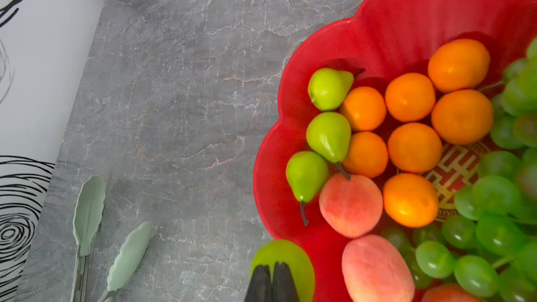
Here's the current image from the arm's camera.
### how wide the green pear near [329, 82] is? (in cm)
2.8 cm.

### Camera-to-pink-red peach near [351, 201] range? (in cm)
15.6 cm.

